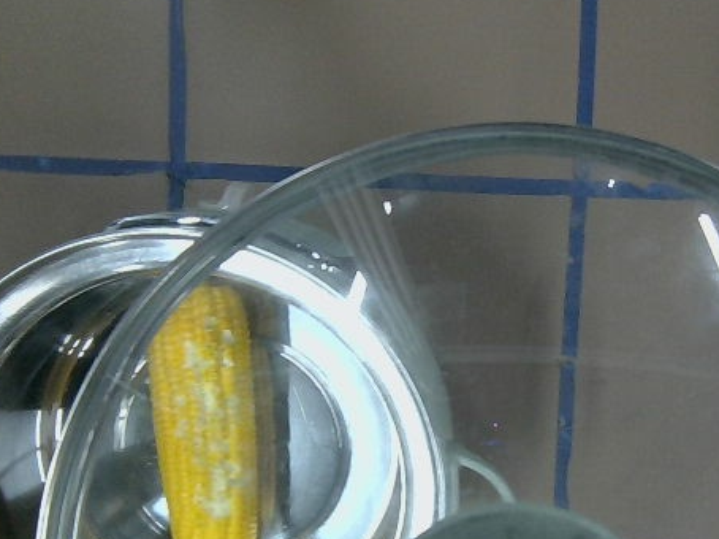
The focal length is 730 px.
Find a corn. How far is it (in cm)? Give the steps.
Location: (198, 355)
Endpoints: (158, 458), (256, 452)
Span in the image = √((256 - 158)² + (458 - 452)²) = 98 px
Real span ≈ 4.7 cm
Depth = focal length · real span / span in the image = 730 · 4.7 / 98 = 35.0 cm
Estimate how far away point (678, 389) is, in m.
0.46
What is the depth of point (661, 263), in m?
0.44
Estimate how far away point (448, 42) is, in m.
0.43
